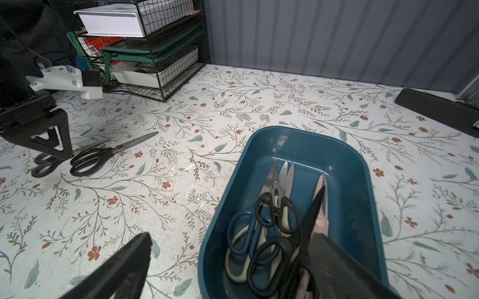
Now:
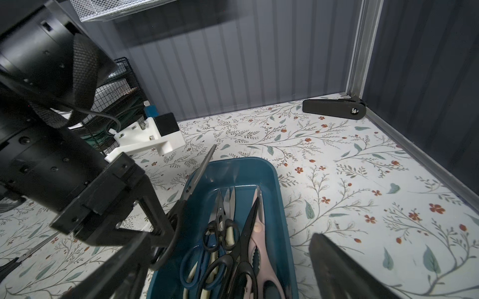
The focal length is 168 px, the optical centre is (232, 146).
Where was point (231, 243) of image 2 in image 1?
[286, 225]
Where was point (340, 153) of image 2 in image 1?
[442, 172]
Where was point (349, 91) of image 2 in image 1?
[466, 95]
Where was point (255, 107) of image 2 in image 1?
[329, 77]
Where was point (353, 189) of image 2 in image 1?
[455, 224]
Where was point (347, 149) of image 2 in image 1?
[454, 171]
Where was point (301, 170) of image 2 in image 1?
[381, 173]
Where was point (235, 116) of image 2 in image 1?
[302, 81]
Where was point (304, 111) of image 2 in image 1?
[397, 101]
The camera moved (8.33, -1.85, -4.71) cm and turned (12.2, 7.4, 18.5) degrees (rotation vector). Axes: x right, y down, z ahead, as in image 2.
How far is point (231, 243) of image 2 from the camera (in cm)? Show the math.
In image 1: (286, 225)
Lens distortion: small, but non-square pixels can throw off triangulation
Depth ≈ 26.0 cm
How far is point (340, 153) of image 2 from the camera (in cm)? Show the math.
In image 1: (442, 172)
Lens distortion: small
Corrected for the turn = (442, 172) rotated by (-12.2, -7.4, -18.5) degrees = (399, 145)
Disparity in x = 399 − 340 = 59 px
Pixels from centre = 399 − 232 = 167 px
Depth = (focal length × move right − pixels from centre × move ahead) / disparity = (168 × 8.33 − 167 × (-4.71)) / 59 = (1399.44 − (-786.57)) / 59 = 2186.01 / 59 = 37.1 cm
